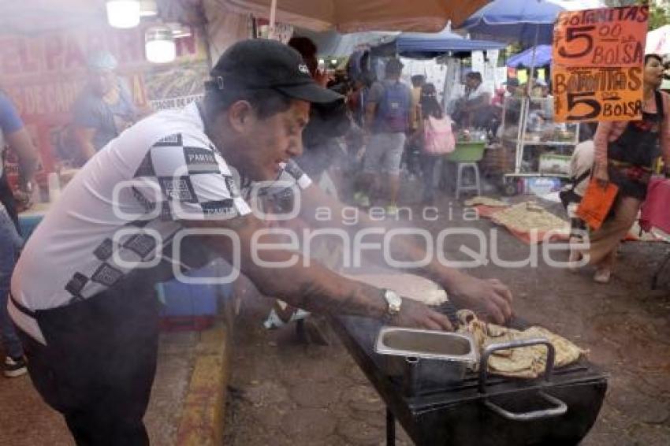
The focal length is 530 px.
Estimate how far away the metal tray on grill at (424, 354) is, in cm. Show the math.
Endpoints: (374, 351), (479, 359)
Actual size ≈ 38.0 cm
Size in pixels = √((479 − 374)² + (359 − 351)²) = 105 px
Depth = focal length × actual size ÷ size in pixels = 530 × 38.0 ÷ 105 = 191.8 cm
